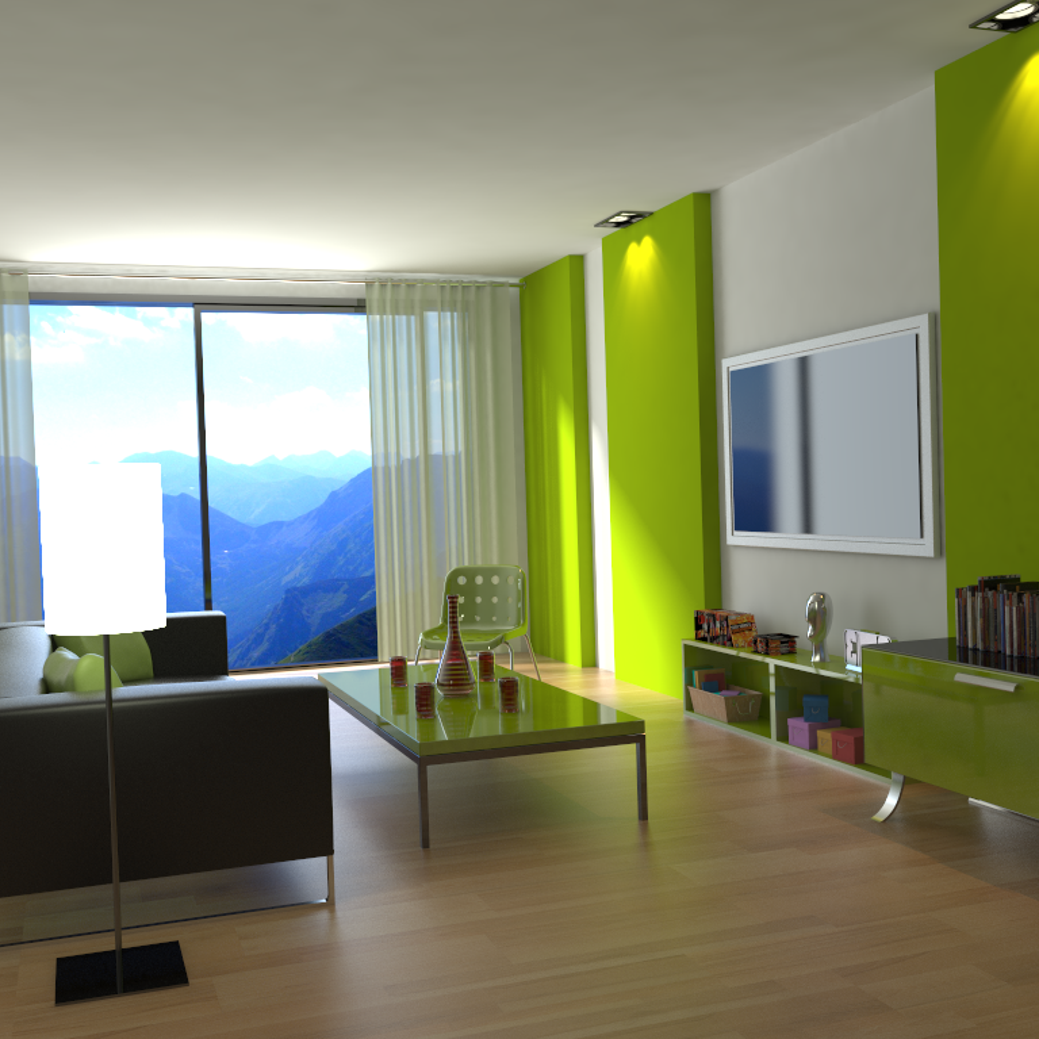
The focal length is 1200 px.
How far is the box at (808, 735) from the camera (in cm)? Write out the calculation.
Edges: (787, 721), (841, 724)
Actual size ≈ 23.1 cm
Apparent size = √((841 − 787)² + (724 − 721)²) = 54 px
Depth = focal length × actual size ÷ apparent size = 1200 × 23.1 ÷ 54 = 513.3 cm
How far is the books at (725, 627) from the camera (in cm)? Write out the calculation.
Edges: (694, 623), (756, 632)
Actual size ≈ 30.3 cm
Apparent size = √((756 − 694)² + (632 − 623)²) = 63 px
Depth = focal length × actual size ÷ apparent size = 1200 × 30.3 ÷ 63 = 577.1 cm
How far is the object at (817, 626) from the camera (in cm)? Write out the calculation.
Edges: (818, 592), (818, 661)
Actual size ≈ 29.9 cm
Apparent size = 661 − 592 = 69 px
Depth = focal length × actual size ÷ apparent size = 1200 × 29.9 ÷ 69 = 520.0 cm
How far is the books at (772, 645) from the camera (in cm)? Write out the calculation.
Edges: (752, 643), (797, 643)
Actual size ≈ 20.3 cm
Apparent size = 797 − 752 = 45 px
Depth = focal length × actual size ÷ apparent size = 1200 × 20.3 ÷ 45 = 541.3 cm
